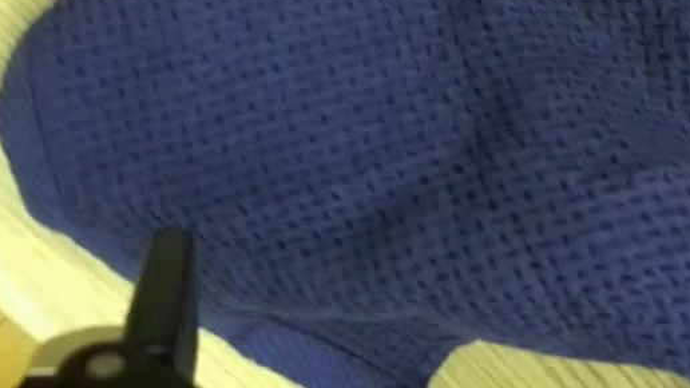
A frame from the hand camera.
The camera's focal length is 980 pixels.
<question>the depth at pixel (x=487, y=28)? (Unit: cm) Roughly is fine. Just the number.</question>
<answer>23</answer>
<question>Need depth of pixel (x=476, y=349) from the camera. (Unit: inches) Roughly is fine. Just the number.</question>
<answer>13</answer>
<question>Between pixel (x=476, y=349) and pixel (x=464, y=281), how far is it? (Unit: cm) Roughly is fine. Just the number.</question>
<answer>11</answer>
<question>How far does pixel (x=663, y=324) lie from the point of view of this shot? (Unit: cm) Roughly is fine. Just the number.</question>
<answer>22</answer>
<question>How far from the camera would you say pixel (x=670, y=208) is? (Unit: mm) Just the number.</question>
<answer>214</answer>
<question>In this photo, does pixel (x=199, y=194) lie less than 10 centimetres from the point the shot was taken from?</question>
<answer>no</answer>
